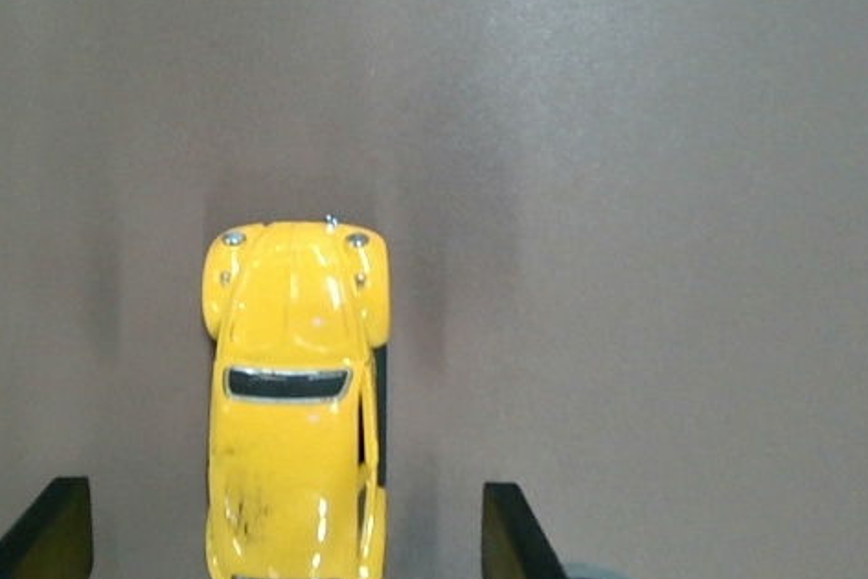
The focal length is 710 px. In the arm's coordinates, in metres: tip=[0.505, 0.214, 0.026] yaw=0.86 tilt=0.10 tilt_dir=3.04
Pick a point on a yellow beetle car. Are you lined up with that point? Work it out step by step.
Yellow beetle car: pixel (295, 289)
Going straight down, the gripper lands at: (292, 500)
Offset right in the picture ≈ 0.002 m
Offset up in the picture ≈ 0.049 m
Picture right, in the arm's axes = (cos(yaw), sin(yaw)) = (cos(0.86), sin(0.86)) = (0.652, 0.758)
Picture up, in the arm's axes = (-sin(yaw), cos(yaw)) = (-0.758, 0.652)
Move = offset right × picture right + offset up × picture up = 0.002 × (0.652, 0.758) + 0.049 × (-0.758, 0.652) = (-0.036, 0.033) m
Goal = tip + move = (0.505, 0.214) + (-0.036, 0.033) = (0.469, 0.247) m
Distance to move = √((-0.036)² + 0.033²) = 0.049 m
Lined up (within 0.02 m)? 0.049 ≥ 0.02, so no
